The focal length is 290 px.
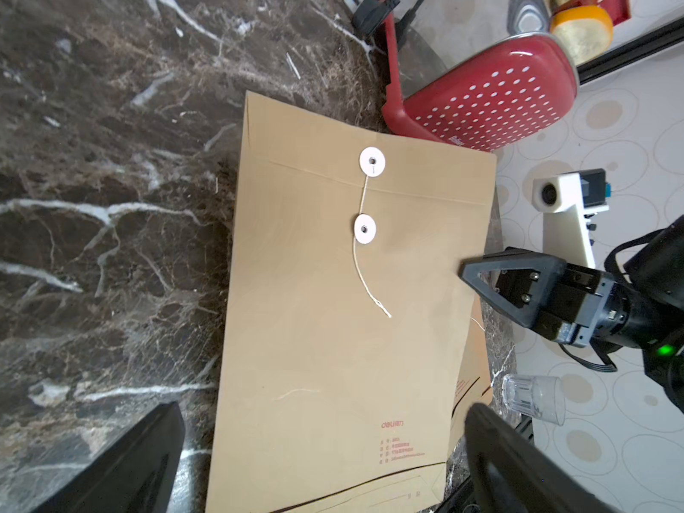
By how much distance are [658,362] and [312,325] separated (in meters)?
0.326

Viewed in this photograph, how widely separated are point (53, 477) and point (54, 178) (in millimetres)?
160

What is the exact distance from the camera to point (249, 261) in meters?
0.199

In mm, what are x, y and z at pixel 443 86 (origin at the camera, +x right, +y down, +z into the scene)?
(120, -191, 356)

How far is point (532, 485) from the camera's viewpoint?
68 millimetres

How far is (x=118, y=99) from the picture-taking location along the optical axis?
0.621 feet

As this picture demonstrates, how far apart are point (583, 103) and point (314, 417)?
2.874 ft

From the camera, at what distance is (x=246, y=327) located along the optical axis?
20.1cm

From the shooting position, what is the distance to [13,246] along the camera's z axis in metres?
0.146

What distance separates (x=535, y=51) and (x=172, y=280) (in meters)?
0.411

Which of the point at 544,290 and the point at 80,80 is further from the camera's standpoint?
the point at 544,290

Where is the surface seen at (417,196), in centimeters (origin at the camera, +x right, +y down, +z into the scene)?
(6.5, -5.0, 26.0)

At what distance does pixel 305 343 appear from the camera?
225mm

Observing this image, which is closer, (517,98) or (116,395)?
(116,395)

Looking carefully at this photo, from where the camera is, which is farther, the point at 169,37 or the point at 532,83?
the point at 532,83

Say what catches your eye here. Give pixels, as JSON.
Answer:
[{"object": "clear glass", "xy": [533, 397]}, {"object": "string", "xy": [385, 311]}]

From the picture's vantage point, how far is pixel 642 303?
0.952 ft

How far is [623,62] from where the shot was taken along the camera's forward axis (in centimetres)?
65.5
